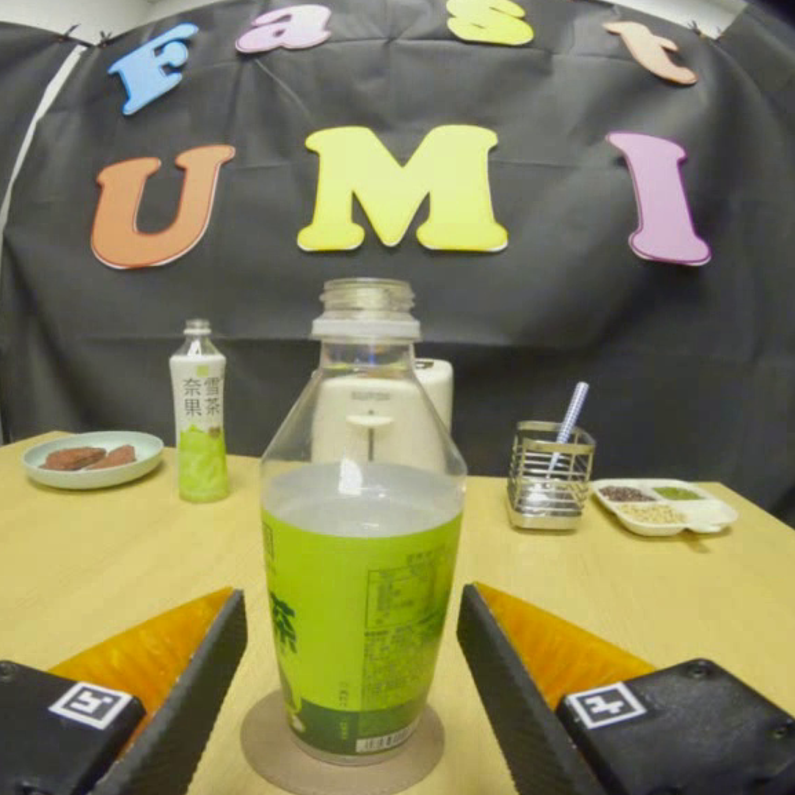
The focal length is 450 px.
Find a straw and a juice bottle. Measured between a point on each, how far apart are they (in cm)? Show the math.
Straw: at (575, 409), depth: about 44.9 cm
Juice bottle: at (363, 564), depth: about 11.3 cm
Gap across the image: about 24.4 cm
Depth gap = 44.9 - 11.3 = 33.6 cm
Straight-line distance = sqrt(gap across the image^2 + depth gap^2) = sqrt(24.4^2 + 33.6^2) = 41.5 cm
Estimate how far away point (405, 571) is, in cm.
11.6
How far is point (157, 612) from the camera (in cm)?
25.1
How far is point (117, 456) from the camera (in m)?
0.546
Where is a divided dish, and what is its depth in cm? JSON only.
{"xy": [666, 504], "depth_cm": 39.9}
